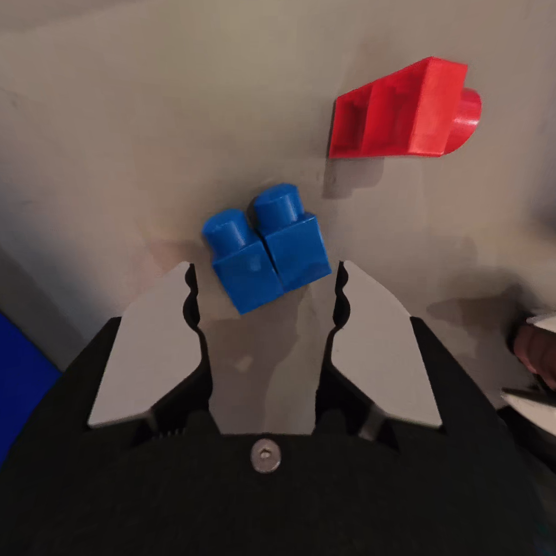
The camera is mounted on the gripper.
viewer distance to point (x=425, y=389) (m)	0.066
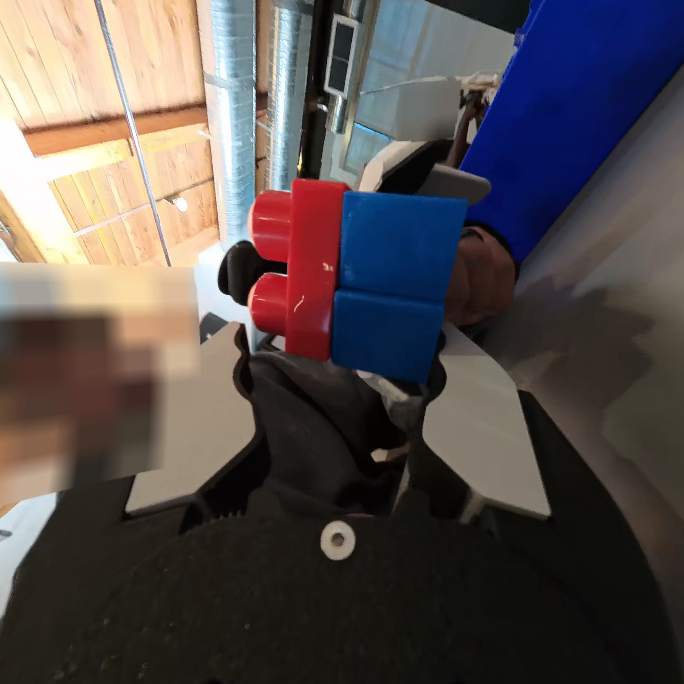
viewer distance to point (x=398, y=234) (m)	0.092
